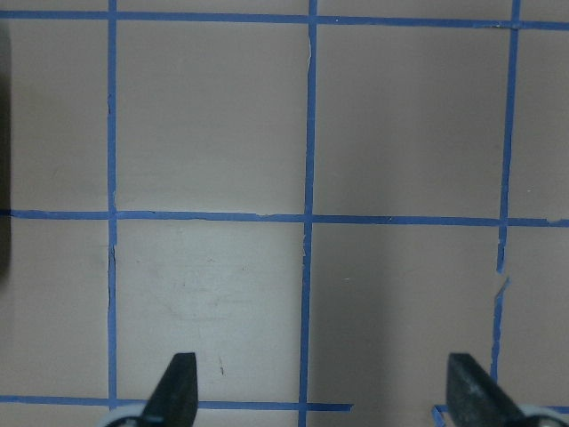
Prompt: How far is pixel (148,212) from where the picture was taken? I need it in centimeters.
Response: 50.3 centimeters.

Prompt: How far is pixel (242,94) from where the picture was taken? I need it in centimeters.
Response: 49.5 centimeters.

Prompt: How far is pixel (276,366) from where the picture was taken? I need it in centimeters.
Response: 51.6 centimeters.

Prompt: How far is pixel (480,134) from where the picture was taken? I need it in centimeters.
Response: 49.9 centimeters.

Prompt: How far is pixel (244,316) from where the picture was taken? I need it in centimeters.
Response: 51.2 centimeters.

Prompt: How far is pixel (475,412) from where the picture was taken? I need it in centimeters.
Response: 12.3 centimeters.

